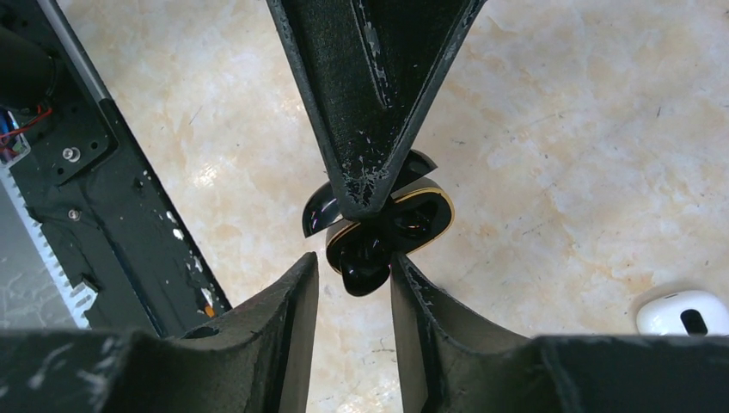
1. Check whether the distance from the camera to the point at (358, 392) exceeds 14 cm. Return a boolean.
True
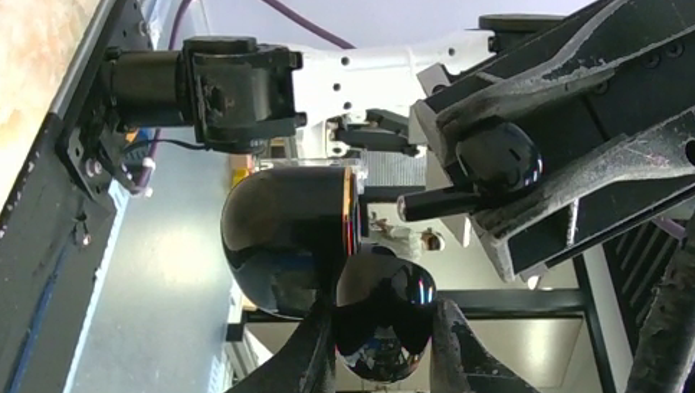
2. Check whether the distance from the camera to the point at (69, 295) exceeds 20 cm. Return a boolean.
True
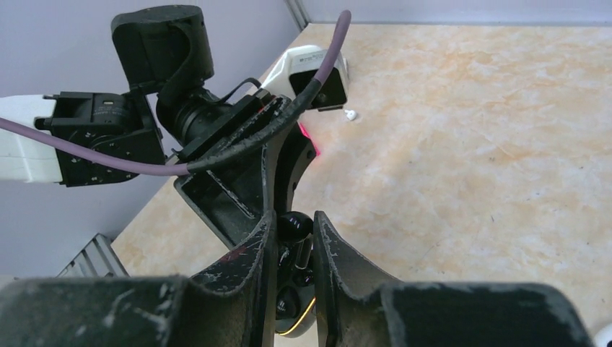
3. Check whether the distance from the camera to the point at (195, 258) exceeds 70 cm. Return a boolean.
False
